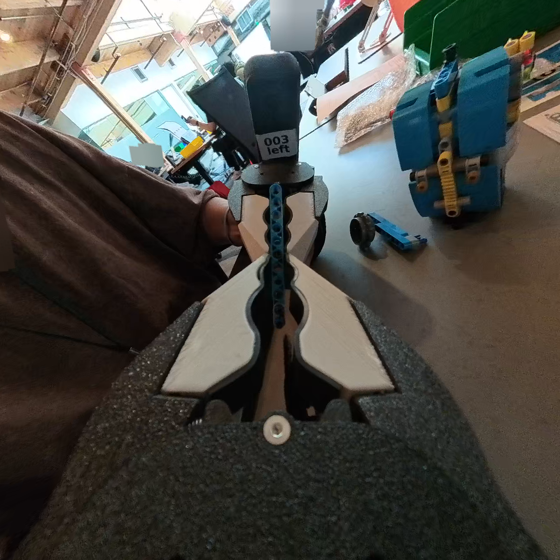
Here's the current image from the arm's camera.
From where the picture was taken, the spot at pixel 297,392 is about 0.209 m away.
In this image, the depth of the spot at pixel 367,230 is roughly 0.250 m.
From where the picture was taken, the spot at pixel 281,96 is about 0.193 m away.
The estimated depth of the spot at pixel 239,304 from the camera is 0.094 m.
Along the optical axis, the spot at pixel 33,78 lies beyond the spot at pixel 488,393 by 4.127 m.
